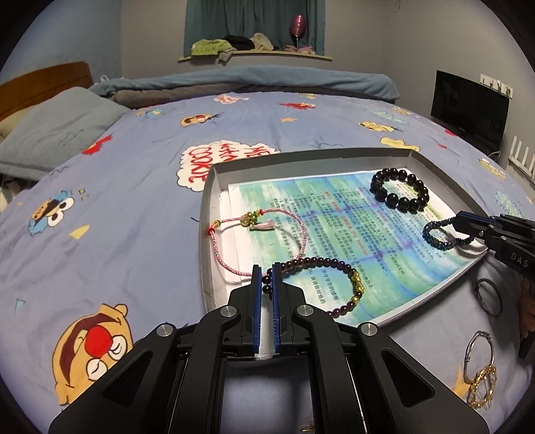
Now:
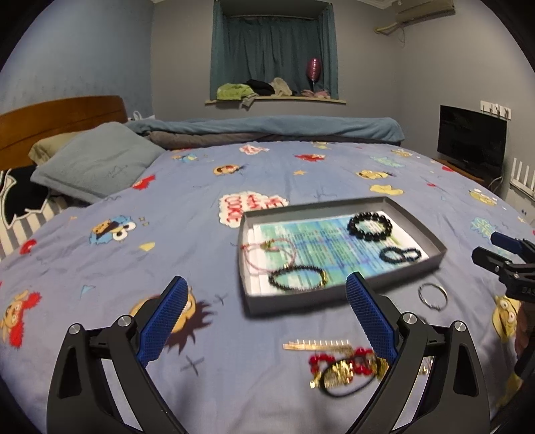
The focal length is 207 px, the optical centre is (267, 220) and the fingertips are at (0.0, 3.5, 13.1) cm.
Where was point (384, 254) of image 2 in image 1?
[429, 234]
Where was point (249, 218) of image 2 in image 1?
[221, 174]
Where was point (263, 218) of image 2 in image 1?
[243, 174]
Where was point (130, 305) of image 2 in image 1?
[56, 336]
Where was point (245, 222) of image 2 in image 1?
[215, 180]
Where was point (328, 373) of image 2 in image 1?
out of view
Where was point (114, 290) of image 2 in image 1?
[41, 308]
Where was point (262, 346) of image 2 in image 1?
out of view
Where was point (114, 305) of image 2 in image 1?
[38, 336]
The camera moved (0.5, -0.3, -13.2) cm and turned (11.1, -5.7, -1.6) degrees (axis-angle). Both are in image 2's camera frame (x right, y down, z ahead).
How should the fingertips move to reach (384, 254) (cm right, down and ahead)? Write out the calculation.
Match in image 1: (429, 234)
Lens distortion: too large to triangulate
Depth by eye ≈ 27.5 cm
Right of the camera ≈ 17.8 cm
Down from the camera ≈ 5.2 cm
From the fingertips = (right, down, depth) − fingertips = (17.8, 5.2, 27.5) − (0.0, 3.5, 13.1) = (17.8, 1.7, 14.4) cm
Between the fingers? no
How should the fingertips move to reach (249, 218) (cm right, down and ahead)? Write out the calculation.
Match in image 1: (221, 174)
Lens distortion: small
Corrected for the turn = (221, 174) rotated by (-11.1, 5.7, 1.6) degrees = (244, 214)
Parallax in x = 244 − 249 = -5 px, too small to triangulate
Depth by eye ≈ 36.1 cm
Right of the camera = (x − centre x) × depth / focal length = (249 − 267) × 36.1 / 207 = -3.1 cm
Down from the camera = (y − centre y) × depth / focal length = (218 − 220) × 36.1 / 207 = -0.3 cm
From the fingertips = (right, down, depth) − fingertips = (-3.1, -0.3, 36.1) − (0.0, 3.5, 13.1) = (-3.1, -3.8, 23.0) cm
Between the fingers? no
